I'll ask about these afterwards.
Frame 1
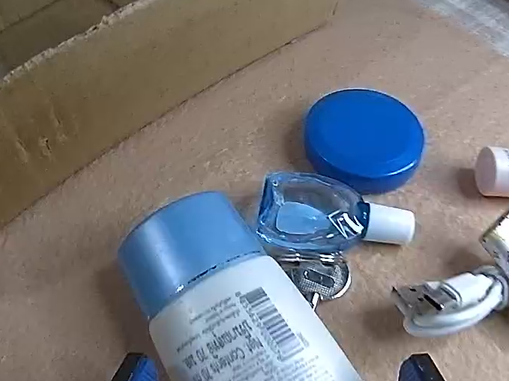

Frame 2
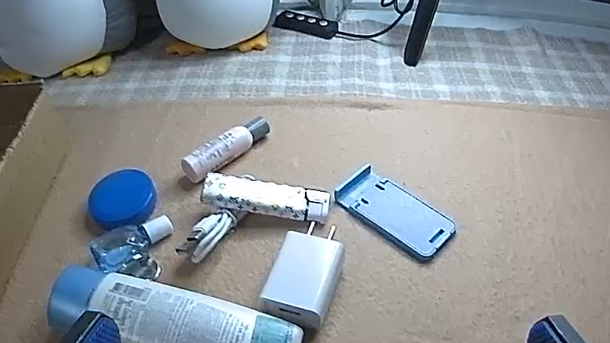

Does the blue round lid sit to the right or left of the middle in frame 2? left
